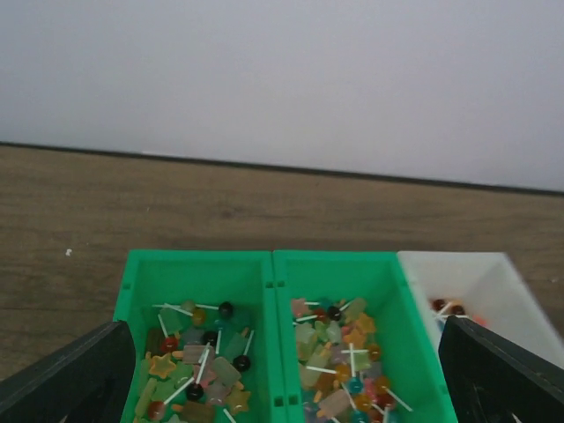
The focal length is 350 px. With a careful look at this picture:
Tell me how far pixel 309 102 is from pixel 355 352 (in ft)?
1.053

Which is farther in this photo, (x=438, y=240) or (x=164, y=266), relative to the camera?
(x=438, y=240)

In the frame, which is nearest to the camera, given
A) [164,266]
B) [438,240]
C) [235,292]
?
[164,266]

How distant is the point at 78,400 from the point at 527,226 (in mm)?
598

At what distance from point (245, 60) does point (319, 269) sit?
0.899 feet

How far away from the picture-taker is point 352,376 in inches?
12.05

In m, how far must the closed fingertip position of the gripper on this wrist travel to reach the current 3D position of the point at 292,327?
0.175

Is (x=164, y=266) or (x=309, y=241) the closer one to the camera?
(x=164, y=266)

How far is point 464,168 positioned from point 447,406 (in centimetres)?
43.8

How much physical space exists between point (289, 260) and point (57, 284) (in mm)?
235

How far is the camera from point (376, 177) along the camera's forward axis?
22.69 inches

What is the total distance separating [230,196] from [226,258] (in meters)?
0.175

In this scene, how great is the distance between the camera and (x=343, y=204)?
48.3 cm

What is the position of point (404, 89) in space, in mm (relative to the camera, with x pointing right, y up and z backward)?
(160, 169, -465)

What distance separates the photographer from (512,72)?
17.90 inches

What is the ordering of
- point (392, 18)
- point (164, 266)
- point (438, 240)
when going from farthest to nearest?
point (438, 240), point (392, 18), point (164, 266)

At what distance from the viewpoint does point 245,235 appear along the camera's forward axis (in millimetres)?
419

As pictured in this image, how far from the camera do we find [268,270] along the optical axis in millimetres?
295

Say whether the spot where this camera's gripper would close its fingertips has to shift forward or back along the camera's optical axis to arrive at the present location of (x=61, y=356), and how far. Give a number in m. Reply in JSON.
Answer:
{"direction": "back", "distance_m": 0.025}

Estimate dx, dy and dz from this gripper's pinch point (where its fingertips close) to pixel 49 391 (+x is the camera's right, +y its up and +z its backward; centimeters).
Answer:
(-4.4, 0.2, 3.2)

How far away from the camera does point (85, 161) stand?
46.5cm

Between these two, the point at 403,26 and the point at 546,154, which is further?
the point at 546,154

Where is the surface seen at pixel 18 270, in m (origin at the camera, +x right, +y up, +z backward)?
(-0.269, -0.057, -0.344)

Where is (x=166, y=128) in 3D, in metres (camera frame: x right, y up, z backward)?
(-0.168, 0.122, -0.487)

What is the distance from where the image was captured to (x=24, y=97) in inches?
17.41

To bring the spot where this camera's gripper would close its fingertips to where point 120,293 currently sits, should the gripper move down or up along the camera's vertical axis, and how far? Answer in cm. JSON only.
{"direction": "down", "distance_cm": 2.6}

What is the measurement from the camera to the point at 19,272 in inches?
13.48
